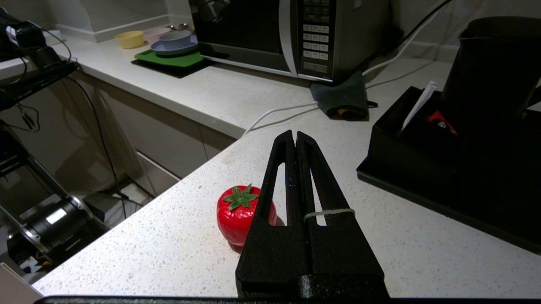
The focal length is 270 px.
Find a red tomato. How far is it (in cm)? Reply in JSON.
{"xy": [237, 202], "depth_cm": 33.6}
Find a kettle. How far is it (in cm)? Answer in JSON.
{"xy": [487, 94], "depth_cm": 44.1}
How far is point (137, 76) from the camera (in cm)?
87.8
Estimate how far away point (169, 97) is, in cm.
73.5
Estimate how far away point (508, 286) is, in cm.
29.9
